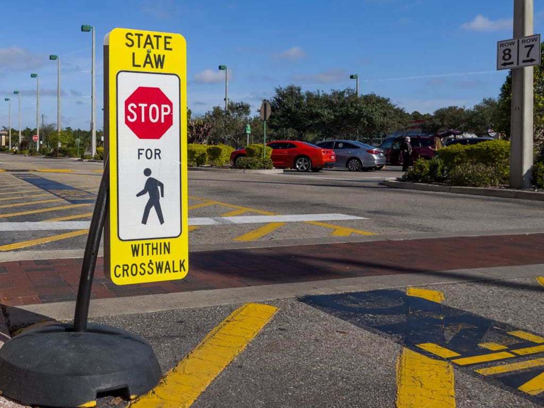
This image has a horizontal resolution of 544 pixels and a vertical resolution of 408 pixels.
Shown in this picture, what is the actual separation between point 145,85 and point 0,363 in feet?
5.19

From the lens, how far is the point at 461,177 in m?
16.3

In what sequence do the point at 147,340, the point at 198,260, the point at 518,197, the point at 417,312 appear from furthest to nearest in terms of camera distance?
the point at 518,197 > the point at 198,260 > the point at 417,312 > the point at 147,340

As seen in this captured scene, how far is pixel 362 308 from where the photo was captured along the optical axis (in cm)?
480

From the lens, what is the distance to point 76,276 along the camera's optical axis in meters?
5.55

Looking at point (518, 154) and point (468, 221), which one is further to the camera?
point (518, 154)

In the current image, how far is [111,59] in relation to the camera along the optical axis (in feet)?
9.78

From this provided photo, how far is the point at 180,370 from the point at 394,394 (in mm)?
1184

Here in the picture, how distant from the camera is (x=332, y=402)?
308cm

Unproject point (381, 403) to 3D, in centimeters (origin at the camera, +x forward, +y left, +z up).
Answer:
(309, -55, -100)

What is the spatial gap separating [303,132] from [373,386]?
4846cm

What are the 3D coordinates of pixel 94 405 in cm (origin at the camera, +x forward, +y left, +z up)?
(295, 85, -97)

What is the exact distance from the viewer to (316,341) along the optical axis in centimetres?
401

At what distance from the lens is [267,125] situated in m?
51.0

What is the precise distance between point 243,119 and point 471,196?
36.8m

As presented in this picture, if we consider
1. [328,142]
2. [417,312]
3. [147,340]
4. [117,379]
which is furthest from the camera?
[328,142]

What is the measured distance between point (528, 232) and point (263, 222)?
395 centimetres

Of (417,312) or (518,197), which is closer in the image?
(417,312)

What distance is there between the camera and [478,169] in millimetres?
16016

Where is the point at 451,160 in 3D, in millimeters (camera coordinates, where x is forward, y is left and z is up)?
(17391, -5069, 1224)

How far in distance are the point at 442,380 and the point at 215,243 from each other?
14.8 feet

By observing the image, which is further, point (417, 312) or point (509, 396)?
point (417, 312)

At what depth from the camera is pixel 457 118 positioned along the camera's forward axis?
6919 centimetres
